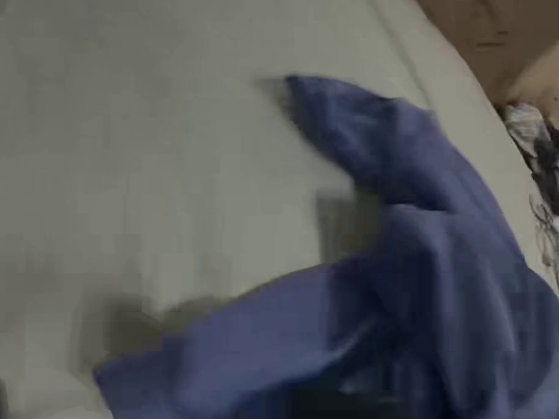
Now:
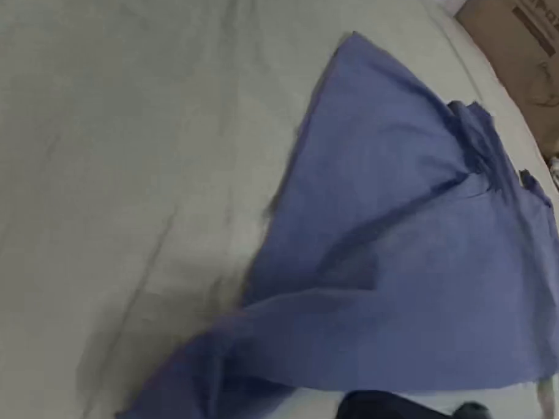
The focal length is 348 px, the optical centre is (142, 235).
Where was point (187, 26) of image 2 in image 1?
out of view
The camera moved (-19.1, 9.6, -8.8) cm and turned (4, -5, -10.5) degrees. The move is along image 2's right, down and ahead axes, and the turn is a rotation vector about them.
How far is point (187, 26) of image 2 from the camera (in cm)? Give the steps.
Match in image 1: out of view, so can't triangulate
Depth ≈ 27.1 cm
